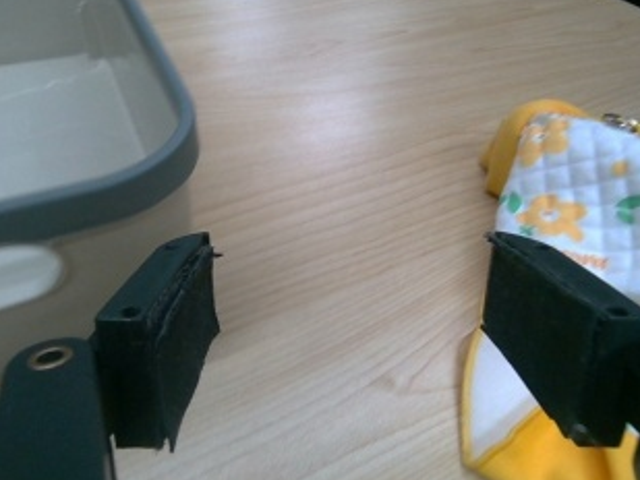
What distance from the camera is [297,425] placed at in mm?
175

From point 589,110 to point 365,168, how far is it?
207mm

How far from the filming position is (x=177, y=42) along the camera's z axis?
0.37 m

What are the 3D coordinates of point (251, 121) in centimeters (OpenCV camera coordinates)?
(-4.7, -8.1, 30.4)

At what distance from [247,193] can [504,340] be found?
0.19 meters

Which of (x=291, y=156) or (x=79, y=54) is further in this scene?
(x=79, y=54)

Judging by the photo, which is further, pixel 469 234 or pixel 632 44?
pixel 632 44

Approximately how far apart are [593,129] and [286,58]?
0.773 ft

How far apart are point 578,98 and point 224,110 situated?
0.28 metres

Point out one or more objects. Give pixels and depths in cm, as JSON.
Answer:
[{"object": "cloth", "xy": [622, 212], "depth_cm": 20.0}]

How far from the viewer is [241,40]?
14.95 inches

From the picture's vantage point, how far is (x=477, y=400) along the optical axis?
0.620 feet

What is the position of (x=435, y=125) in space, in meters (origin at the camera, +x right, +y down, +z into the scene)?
(0.083, -0.082, 0.324)

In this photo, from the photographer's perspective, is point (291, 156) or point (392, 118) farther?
point (392, 118)

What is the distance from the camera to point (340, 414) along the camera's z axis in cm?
18.0

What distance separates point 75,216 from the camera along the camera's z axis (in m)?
0.12

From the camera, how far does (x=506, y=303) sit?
9.4 centimetres

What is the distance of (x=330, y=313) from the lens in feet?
0.69
